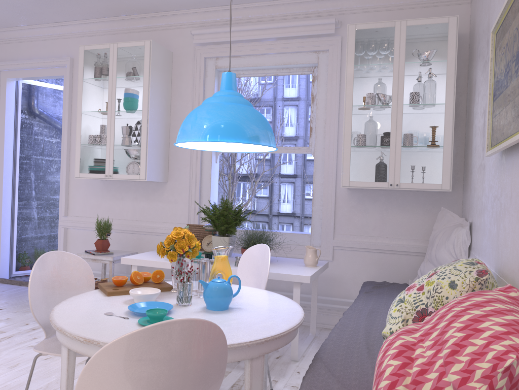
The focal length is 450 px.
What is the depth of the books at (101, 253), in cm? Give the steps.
Opposite edges: (85, 252), (113, 253)
True size: about 26.9 cm
Size in the image = sqrt((113 - 85)^2 + (253 - 252)^2) = 28 px
Distance from the camera = focal length * true size / size in the image = 450 * 26.9 / 28 = 432.3 cm
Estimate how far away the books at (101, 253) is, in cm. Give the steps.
Opposite edges: (84, 252), (113, 252)
True size: about 27.3 cm
Size in the image = 113 - 84 = 29 px
Distance from the camera = focal length * true size / size in the image = 450 * 27.3 / 29 = 423.6 cm
